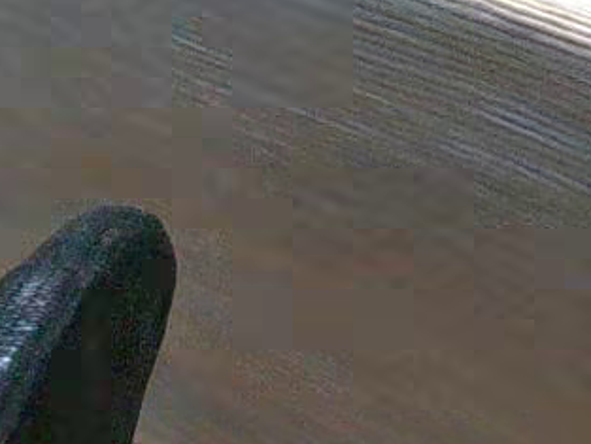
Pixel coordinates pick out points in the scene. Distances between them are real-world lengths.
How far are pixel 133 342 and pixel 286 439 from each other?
10.3cm

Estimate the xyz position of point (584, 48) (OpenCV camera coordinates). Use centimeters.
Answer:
(3.7, -2.2, 9.5)

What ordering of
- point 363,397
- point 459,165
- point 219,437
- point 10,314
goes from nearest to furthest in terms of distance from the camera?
point 10,314
point 459,165
point 363,397
point 219,437

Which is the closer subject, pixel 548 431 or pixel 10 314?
pixel 10 314

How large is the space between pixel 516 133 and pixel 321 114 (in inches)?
1.19

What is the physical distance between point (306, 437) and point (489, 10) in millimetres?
112

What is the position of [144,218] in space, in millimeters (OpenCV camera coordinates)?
(-18, -1, 94)

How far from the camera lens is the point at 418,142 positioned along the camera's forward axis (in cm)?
11.2

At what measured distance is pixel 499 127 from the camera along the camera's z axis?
4.13 inches

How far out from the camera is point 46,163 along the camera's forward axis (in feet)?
0.514

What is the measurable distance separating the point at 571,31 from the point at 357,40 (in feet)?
0.097

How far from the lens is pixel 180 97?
5.08 inches

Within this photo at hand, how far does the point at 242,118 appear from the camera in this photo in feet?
0.411

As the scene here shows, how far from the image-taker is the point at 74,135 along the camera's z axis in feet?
0.482

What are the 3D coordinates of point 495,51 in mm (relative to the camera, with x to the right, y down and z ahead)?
(27, -23, 100)

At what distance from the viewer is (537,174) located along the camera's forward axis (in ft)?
0.348

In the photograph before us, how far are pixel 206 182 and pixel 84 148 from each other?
0.027 metres

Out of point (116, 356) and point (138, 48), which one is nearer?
point (116, 356)

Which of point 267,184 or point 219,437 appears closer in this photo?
point 267,184

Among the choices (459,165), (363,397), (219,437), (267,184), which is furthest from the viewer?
(219,437)

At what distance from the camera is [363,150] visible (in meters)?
0.118

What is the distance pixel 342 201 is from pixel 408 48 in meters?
0.030

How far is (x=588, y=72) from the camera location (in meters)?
0.096
